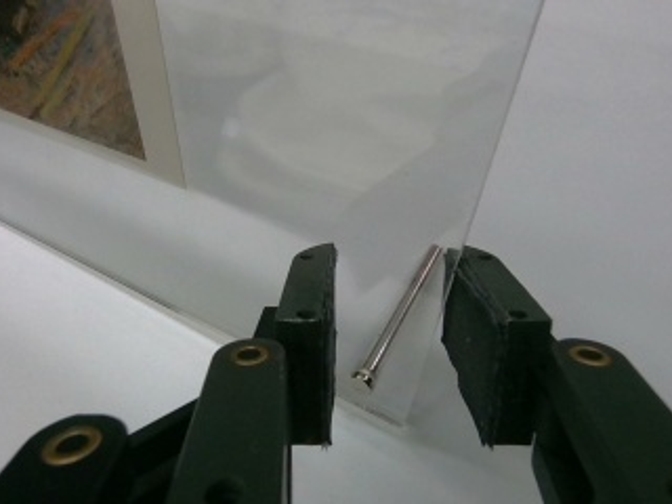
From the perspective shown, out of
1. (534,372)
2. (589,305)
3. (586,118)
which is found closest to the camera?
(534,372)

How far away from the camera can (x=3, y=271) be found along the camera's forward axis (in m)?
0.17

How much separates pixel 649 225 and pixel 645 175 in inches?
1.18

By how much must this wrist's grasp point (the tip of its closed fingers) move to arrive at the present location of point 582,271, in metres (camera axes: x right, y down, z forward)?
(0.079, 0.001, 0.054)

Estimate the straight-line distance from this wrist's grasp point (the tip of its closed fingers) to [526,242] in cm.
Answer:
8.8

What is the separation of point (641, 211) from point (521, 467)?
0.12m

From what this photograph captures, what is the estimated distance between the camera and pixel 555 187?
191 millimetres

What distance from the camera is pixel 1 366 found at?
15.2 centimetres

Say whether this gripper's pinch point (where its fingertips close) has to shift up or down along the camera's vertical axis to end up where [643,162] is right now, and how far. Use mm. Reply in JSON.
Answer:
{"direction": "up", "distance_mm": 46}

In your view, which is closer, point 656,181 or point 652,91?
point 656,181

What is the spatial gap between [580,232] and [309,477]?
0.14 meters

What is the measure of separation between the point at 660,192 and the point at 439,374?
5.26 inches

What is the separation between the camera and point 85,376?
0.485 feet

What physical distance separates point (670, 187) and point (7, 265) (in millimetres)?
270

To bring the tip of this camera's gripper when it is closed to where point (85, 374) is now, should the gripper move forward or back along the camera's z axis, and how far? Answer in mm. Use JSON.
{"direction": "forward", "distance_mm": 37}

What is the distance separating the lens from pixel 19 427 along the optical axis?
0.458 feet

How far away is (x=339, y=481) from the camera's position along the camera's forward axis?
0.13m

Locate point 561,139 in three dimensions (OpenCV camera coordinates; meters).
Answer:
(0.106, -0.052, 0.209)

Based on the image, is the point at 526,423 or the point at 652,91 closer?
the point at 526,423

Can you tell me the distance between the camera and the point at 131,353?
15.2 centimetres

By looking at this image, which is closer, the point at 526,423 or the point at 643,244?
the point at 526,423

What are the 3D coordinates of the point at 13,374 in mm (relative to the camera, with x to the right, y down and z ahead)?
(-104, 40, 150)

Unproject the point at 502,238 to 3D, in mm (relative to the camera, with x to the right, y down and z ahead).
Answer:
(66, -5, 176)

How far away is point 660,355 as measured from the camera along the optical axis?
145 mm

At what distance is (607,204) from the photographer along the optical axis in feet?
0.60

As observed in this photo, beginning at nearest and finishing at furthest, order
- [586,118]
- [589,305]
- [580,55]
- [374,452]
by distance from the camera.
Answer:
[374,452]
[589,305]
[586,118]
[580,55]

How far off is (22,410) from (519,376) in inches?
5.76
